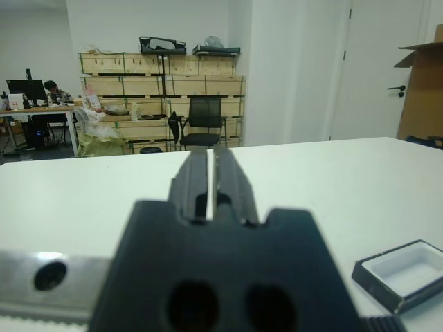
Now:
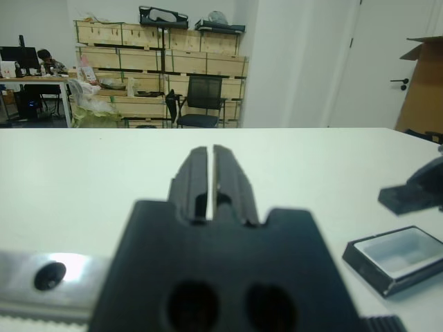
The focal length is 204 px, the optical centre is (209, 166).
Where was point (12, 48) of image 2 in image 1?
[19, 81]
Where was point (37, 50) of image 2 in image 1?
[44, 82]
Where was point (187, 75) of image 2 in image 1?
[188, 97]
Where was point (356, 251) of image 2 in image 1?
[364, 270]
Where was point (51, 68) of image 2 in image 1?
[57, 98]
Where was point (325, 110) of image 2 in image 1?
[325, 121]
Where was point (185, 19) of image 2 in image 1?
[183, 45]
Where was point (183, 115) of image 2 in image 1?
[185, 135]
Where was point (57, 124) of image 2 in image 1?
[63, 151]
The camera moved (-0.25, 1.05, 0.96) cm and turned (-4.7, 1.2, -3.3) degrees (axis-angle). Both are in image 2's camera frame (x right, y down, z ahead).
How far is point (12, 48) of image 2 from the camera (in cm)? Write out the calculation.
Same point in image 1: (19, 81)
Lens distortion: too large to triangulate
Depth by eye ≈ 283.7 cm
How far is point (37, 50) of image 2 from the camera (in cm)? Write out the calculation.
Same point in image 1: (44, 82)
Lens distortion: small
Without the rotation = (44, 82) rotated by (4.7, -1.2, 3.3) degrees = (36, 50)
Shift in x = 36 − 37 = -1 px, too small to triangulate
Depth by eye ≈ 316.2 cm
